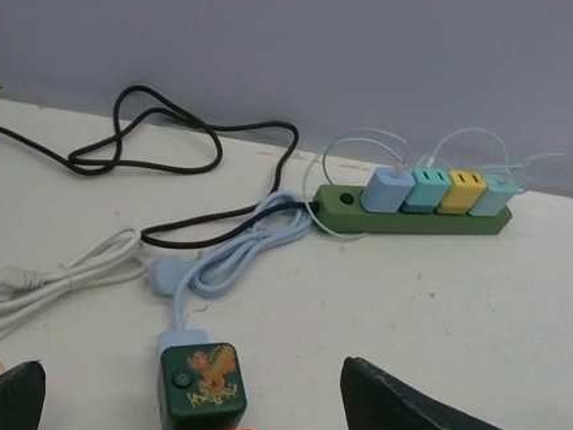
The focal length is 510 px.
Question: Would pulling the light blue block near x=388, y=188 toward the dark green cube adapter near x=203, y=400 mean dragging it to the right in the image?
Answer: No.

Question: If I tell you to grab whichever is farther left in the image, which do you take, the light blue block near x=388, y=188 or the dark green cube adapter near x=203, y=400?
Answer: The dark green cube adapter.

